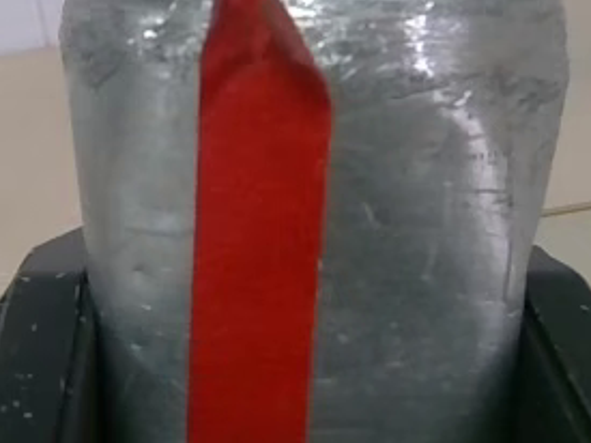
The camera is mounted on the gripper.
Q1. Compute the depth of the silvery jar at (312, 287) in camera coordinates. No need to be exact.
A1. 0.06 m.

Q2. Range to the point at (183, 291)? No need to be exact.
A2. 0.06 m.

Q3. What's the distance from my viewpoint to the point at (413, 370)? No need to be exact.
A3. 0.07 m.

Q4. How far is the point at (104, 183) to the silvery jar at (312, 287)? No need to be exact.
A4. 0.02 m.

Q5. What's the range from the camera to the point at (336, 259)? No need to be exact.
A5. 0.06 m.

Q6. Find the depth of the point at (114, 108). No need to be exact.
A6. 0.06 m.

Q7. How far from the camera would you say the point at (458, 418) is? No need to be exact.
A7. 0.07 m.

